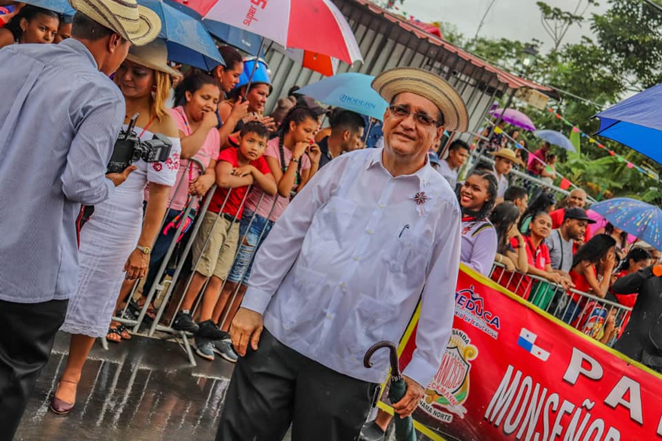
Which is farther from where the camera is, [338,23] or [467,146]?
[467,146]

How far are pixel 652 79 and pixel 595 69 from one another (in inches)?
95.4

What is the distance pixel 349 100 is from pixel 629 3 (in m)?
23.8

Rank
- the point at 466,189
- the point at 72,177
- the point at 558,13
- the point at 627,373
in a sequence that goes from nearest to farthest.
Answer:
the point at 72,177 < the point at 627,373 < the point at 466,189 < the point at 558,13

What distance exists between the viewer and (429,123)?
131 inches

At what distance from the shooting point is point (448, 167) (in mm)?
9812

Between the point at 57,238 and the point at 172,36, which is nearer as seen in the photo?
the point at 57,238

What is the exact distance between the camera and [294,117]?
6684 millimetres

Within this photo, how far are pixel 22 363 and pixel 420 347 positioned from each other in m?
1.79

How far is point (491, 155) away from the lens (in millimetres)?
16828

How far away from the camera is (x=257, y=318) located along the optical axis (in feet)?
11.0

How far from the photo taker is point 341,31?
6.61m

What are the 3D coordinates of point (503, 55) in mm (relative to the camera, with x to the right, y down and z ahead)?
(9872, -9476, 40906)

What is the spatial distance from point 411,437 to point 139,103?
2434 mm

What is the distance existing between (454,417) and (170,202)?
278cm

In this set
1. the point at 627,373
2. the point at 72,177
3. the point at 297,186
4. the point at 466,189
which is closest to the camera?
the point at 72,177

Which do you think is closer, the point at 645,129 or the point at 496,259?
the point at 645,129

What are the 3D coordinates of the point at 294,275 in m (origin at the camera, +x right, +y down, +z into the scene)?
(-0.17, 0.26, 3.35)

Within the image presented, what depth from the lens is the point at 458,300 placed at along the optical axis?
560cm

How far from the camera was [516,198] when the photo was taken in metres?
8.82

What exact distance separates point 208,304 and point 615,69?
25387 mm

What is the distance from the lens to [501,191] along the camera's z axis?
39.0ft

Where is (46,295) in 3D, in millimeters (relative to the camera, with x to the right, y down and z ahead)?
(-1241, 326, 3109)
